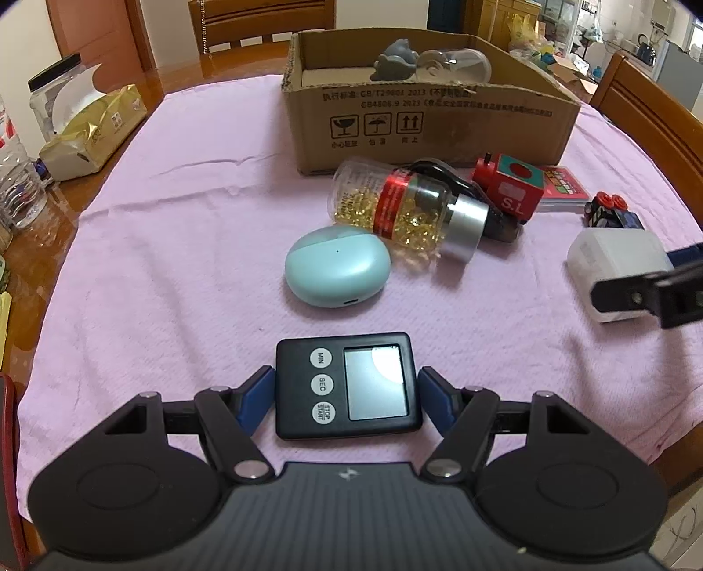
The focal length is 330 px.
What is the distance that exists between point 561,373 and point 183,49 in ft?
7.974

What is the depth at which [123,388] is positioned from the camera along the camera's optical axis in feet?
0.504

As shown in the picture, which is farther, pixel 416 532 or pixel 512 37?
pixel 512 37

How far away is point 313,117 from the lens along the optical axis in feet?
0.665

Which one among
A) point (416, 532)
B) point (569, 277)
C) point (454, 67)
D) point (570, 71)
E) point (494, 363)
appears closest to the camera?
point (416, 532)

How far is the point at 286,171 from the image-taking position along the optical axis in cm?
24.9

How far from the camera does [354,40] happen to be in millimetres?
335

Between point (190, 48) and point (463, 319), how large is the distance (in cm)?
235.2

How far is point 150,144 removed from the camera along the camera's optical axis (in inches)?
11.58

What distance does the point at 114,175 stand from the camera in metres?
0.268

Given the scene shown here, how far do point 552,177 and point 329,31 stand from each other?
1.060 feet

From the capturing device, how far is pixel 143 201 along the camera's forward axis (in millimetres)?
236

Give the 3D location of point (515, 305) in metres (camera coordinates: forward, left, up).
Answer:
(0.185, -0.104, -0.006)

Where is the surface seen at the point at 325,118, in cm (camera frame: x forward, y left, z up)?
(20.4, 1.5, 12.3)

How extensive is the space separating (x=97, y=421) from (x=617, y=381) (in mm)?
323

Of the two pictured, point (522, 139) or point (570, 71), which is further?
point (570, 71)

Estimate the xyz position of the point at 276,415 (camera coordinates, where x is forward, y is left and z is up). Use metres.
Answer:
(0.140, 0.033, -0.054)

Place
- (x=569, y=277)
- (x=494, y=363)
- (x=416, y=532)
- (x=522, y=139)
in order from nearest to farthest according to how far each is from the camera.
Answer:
(x=416, y=532) → (x=494, y=363) → (x=569, y=277) → (x=522, y=139)

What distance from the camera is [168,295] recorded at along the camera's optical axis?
188 mm

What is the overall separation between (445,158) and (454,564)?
0.881 ft

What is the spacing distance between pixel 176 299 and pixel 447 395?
0.166m

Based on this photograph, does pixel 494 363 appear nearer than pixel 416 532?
No

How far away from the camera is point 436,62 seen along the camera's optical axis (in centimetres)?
27.9
